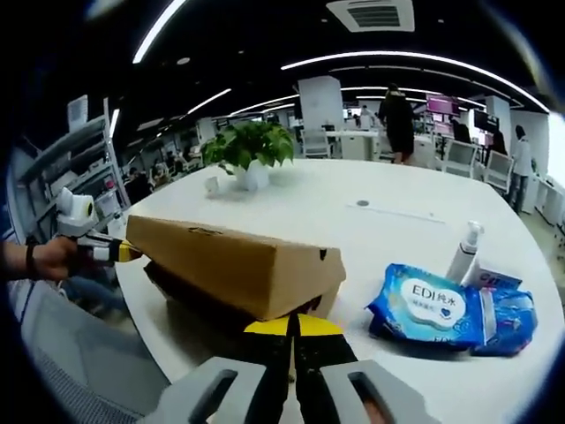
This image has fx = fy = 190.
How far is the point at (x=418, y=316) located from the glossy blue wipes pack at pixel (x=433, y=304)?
~3.1 centimetres
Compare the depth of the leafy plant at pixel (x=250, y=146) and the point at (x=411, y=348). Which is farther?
the leafy plant at pixel (x=250, y=146)
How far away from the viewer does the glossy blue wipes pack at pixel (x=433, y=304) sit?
~17.7 centimetres
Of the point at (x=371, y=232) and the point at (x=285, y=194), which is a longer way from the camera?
the point at (x=285, y=194)
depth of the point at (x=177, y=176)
~488.4 centimetres
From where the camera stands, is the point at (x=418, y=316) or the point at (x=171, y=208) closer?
the point at (x=418, y=316)
